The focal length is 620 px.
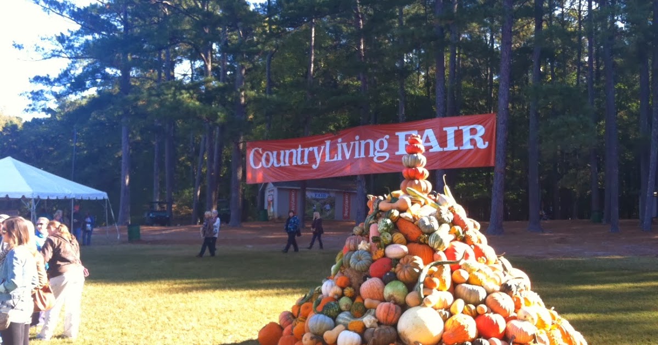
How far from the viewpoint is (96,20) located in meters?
41.5

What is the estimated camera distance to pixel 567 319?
9.57 meters

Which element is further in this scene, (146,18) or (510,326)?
(146,18)

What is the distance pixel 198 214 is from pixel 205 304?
4058 cm

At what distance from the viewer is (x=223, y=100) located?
3522 cm

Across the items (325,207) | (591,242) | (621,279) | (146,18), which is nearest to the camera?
(621,279)

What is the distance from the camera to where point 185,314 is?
405 inches

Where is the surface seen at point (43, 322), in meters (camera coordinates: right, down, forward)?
(-4.04, 2.13, 8.76)

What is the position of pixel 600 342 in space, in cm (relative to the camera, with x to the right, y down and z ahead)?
(351, 221, 802)

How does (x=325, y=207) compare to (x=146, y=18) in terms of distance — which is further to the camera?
(x=325, y=207)

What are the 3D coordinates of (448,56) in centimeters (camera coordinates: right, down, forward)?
(864, -836, 4466)

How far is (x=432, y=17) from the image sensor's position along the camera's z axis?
105 feet

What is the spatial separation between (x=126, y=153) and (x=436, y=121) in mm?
28916

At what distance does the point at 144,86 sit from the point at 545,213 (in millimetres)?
35189

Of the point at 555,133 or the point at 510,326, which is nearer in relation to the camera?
the point at 510,326

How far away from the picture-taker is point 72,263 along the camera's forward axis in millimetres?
8297

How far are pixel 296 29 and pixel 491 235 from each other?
16.7 metres

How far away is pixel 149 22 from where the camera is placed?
42188 mm

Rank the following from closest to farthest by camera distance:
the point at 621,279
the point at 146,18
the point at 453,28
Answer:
the point at 621,279 → the point at 453,28 → the point at 146,18

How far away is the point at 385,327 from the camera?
5570 millimetres

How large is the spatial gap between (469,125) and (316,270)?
30.8 feet

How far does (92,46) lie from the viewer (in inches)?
1521

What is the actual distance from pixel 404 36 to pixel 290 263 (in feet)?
43.9
